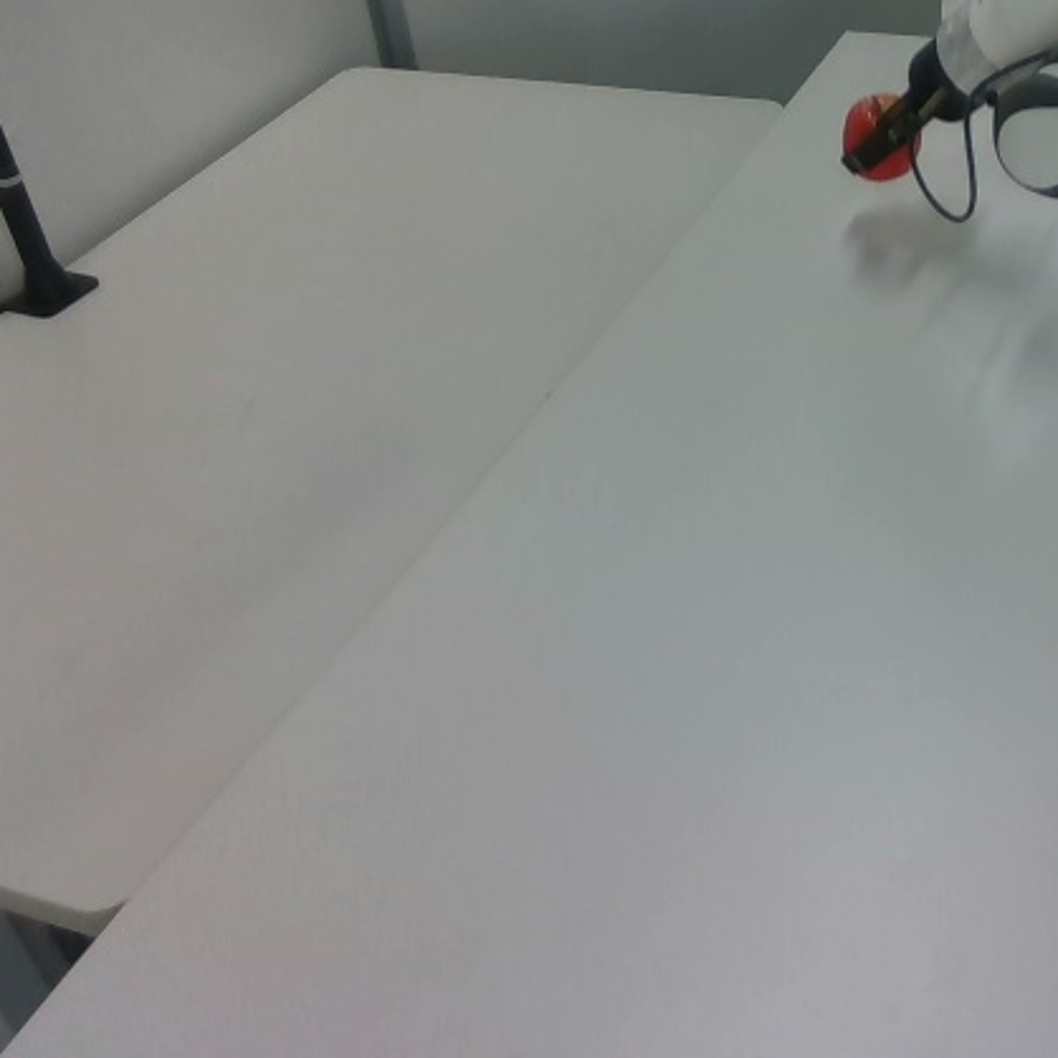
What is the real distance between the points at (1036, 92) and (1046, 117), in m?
0.023
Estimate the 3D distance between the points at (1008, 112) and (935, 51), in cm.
16.4
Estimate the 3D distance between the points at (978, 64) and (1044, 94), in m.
0.128
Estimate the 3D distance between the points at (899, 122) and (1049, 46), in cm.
17.4
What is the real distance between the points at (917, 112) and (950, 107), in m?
0.034
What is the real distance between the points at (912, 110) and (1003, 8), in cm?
15.7
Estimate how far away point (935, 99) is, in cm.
136.5
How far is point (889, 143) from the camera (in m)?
1.388
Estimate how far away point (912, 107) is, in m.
1.386
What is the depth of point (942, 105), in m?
1.365
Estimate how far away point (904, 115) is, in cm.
139.3
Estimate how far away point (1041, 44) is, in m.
1.255
